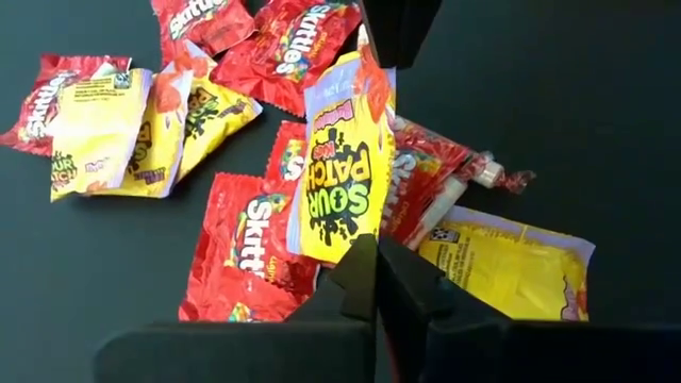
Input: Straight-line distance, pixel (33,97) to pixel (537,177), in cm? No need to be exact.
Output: 33 centimeters.
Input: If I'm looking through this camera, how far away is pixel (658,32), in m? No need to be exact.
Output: 0.17 meters.
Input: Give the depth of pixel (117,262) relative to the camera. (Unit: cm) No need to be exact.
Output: 20 centimeters.
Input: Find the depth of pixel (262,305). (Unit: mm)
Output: 161 millimeters.
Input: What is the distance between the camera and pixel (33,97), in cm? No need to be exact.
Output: 25 centimeters.
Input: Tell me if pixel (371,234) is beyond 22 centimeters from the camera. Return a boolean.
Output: False
